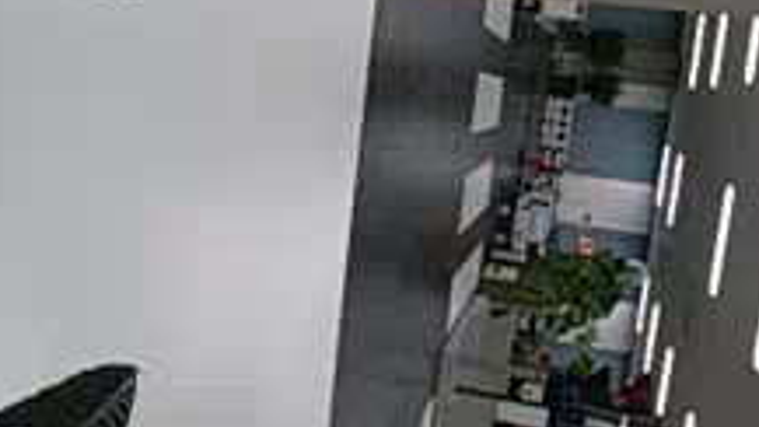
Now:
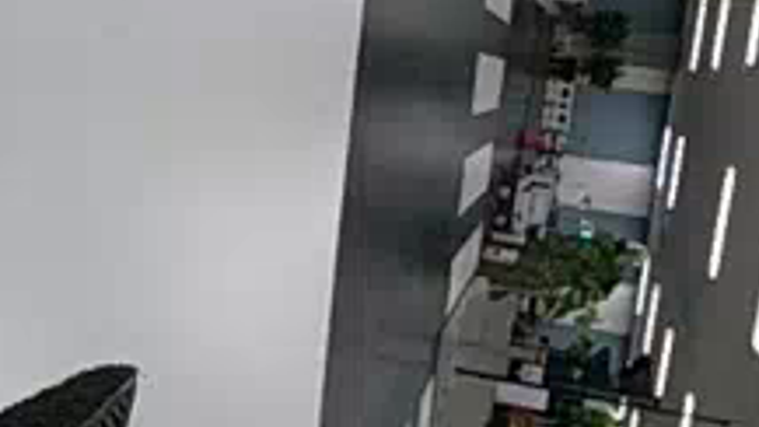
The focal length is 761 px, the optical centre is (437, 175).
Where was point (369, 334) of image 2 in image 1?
[369, 352]
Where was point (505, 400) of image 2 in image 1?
[506, 419]
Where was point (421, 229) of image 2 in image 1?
[423, 246]
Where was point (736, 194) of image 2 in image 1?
[735, 212]
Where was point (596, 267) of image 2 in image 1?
[596, 285]
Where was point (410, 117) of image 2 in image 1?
[411, 136]
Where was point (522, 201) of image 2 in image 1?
[522, 218]
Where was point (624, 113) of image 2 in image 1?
[624, 131]
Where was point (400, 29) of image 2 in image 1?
[400, 50]
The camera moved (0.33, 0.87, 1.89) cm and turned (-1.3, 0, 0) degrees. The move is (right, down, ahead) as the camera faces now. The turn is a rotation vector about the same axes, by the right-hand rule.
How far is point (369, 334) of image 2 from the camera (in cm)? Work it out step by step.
In image 1: (369, 352)
Lens distortion: small
Without the rotation = (369, 352) rotated by (1.3, 0, 0) degrees = (369, 334)
Parallax in x = 369 - 369 = 0 px, too small to triangulate
Depth ≈ 441.3 cm
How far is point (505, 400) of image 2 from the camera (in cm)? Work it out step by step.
In image 1: (506, 419)
Lens distortion: small
Without the rotation = (506, 419) rotated by (1.3, 0, 0) degrees = (506, 400)
Parallax in x = 506 - 505 = 1 px, too small to triangulate
Depth ≈ 1191.7 cm
